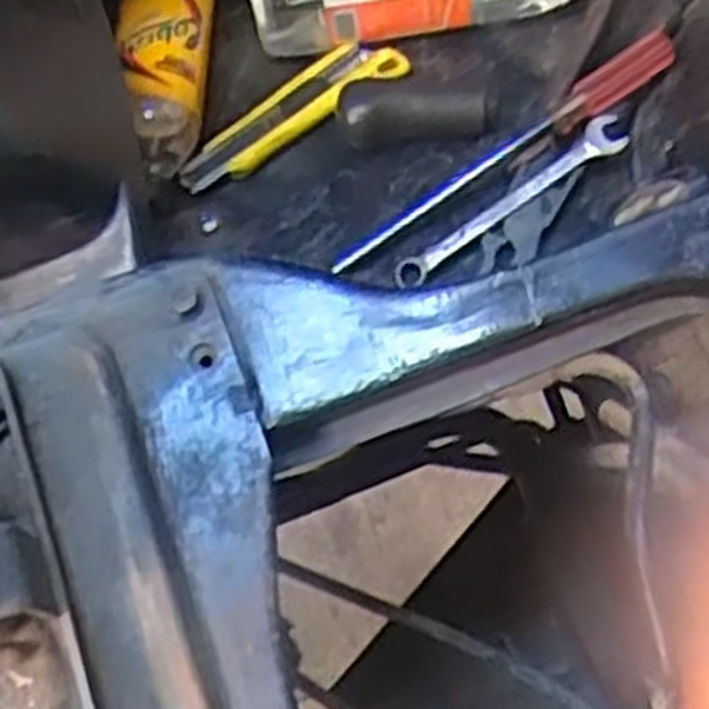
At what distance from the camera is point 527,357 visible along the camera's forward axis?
44.1 centimetres

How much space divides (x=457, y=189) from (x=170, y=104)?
17.3 cm

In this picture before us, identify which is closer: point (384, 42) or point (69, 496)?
point (69, 496)

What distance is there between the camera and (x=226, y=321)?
43.5 centimetres

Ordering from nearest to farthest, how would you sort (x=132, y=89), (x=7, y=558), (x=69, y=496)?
(x=7, y=558)
(x=69, y=496)
(x=132, y=89)

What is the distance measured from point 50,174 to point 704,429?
355 millimetres

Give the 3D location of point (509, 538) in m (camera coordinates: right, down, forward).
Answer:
(0.090, 0.106, 0.678)

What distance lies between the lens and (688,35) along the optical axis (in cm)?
67.9

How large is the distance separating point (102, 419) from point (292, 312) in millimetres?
78

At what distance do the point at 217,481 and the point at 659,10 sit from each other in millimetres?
457

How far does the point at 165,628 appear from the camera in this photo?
399 millimetres

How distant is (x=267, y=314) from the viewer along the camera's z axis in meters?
0.436

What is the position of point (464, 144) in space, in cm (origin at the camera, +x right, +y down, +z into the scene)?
(6.6, -12.5, 68.9)

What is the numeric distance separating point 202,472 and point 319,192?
304mm

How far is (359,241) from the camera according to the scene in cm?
66.5

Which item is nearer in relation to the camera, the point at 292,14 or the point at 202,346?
the point at 202,346

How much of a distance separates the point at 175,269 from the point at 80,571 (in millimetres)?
116

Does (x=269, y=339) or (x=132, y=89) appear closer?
(x=269, y=339)

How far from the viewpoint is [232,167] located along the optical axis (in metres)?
0.691

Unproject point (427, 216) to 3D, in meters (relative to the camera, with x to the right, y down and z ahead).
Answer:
(0.042, -0.079, 0.664)

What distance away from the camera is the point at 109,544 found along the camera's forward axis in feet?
1.332

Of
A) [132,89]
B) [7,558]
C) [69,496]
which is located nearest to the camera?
[7,558]

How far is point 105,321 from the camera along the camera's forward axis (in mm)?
437
